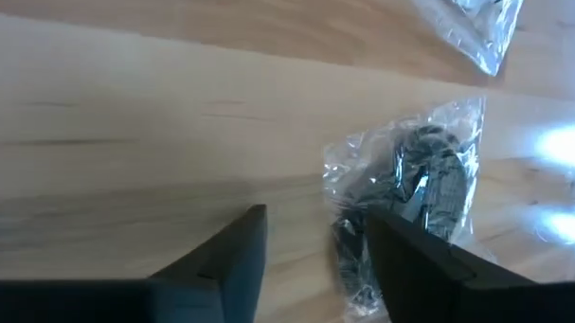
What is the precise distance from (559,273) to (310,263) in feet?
1.013

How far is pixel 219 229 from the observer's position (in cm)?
10.6

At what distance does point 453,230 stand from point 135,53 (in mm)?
166

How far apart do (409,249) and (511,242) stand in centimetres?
21.1

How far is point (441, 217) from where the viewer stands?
0.154 m

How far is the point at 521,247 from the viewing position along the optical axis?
0.238 meters

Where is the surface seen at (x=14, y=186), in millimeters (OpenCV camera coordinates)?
(-68, 6, 77)

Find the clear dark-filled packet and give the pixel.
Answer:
(353,265)

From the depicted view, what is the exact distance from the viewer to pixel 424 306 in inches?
2.67

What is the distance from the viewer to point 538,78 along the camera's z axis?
0.213 meters

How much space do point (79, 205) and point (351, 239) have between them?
0.341ft

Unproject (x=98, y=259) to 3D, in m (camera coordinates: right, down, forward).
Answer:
(-0.054, 0.028, 0.089)

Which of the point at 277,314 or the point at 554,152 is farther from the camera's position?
the point at 554,152

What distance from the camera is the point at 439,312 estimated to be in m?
0.062

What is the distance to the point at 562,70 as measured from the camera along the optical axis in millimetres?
232

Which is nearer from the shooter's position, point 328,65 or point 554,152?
point 328,65

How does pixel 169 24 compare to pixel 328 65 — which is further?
pixel 328 65

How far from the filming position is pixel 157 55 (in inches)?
3.52
